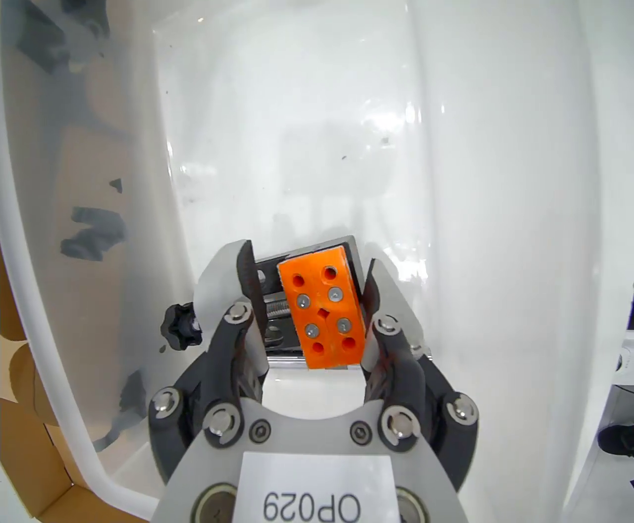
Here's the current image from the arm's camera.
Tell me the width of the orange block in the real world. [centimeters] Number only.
3.3
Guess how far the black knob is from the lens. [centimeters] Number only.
14.1
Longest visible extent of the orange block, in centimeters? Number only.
5.7
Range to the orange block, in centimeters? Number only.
11.1
